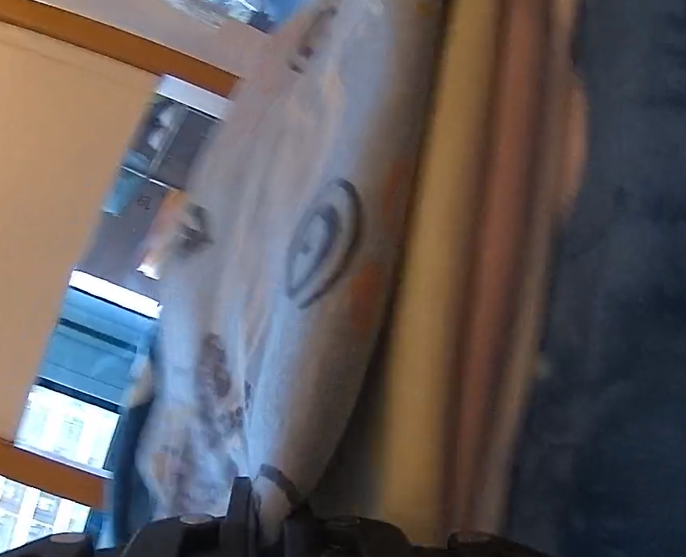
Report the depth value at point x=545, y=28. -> 19.5 cm
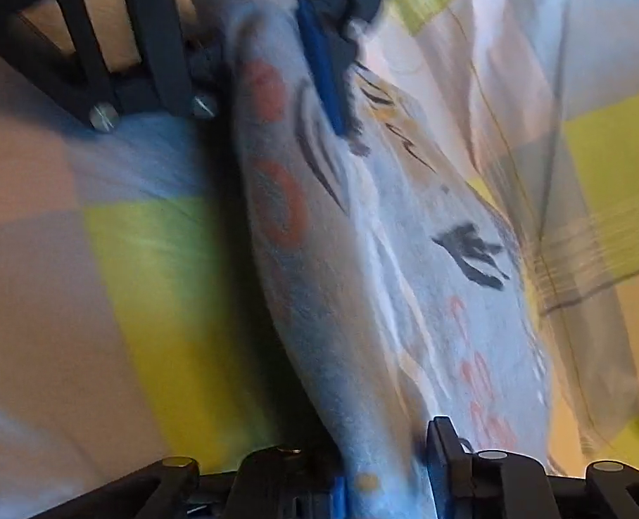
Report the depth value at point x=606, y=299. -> 48.8 cm
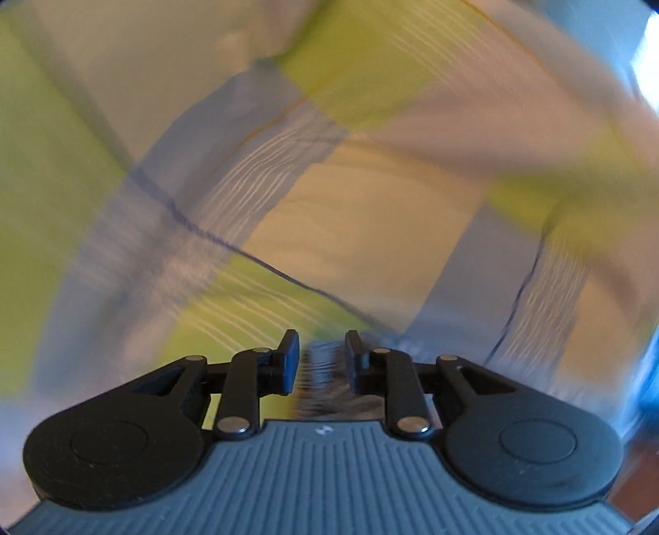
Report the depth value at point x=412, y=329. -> 21.9 cm
